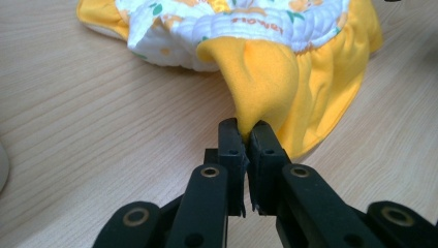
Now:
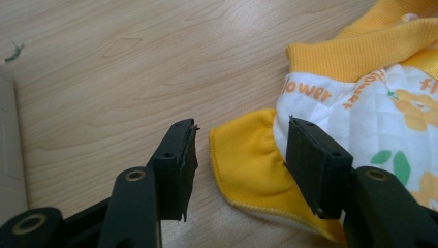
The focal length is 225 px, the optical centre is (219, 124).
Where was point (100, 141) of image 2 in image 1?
[12, 31]
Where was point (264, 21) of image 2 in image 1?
out of view
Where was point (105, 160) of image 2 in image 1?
[18, 41]
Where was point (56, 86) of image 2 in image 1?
out of view
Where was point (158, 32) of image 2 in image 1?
out of view
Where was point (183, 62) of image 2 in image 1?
out of view
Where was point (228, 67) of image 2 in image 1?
out of view
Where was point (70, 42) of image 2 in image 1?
out of view
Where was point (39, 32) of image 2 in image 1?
out of view
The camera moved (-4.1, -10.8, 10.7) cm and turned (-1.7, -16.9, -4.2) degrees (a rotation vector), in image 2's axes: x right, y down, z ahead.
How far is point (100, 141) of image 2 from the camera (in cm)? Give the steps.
In image 1: (12, 31)
Lens distortion: small
Without the rotation = (12, 31) rotated by (1.7, 16.9, 4.2) degrees = (115, 31)
Shift in y = 31 - 141 = -110 px
Pixels from centre = 31 - 124 = -93 px
Depth = (focal length * move down - pixels from centre * move ahead) / shift = (225 * (-10.8) - (-93) * 10.7) / (-110) = (-2430 - (-995.1)) / (-110) = -1434.9 / (-110) = 13.0 cm
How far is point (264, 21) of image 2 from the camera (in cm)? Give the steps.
In image 1: out of view, so can't triangulate
Depth by eye ≈ 16.4 cm
